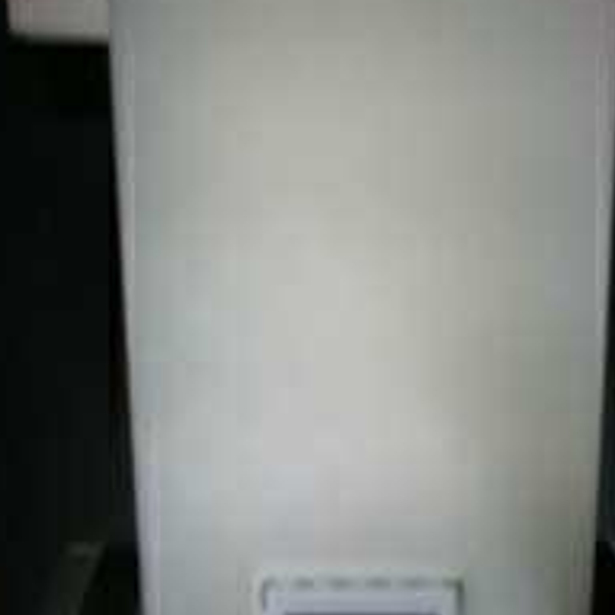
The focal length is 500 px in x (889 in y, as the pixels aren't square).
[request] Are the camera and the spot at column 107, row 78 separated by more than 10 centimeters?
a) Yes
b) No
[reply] a
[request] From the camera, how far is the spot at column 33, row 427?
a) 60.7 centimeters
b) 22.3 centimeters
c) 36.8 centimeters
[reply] b
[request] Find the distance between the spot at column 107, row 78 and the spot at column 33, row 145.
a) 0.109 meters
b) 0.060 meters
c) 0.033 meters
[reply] c
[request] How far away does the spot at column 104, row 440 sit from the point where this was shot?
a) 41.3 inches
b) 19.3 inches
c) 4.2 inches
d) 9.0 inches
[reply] d
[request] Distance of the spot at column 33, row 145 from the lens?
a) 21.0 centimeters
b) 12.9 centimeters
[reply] a
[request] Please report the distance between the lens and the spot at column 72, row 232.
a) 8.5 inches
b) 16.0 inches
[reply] a
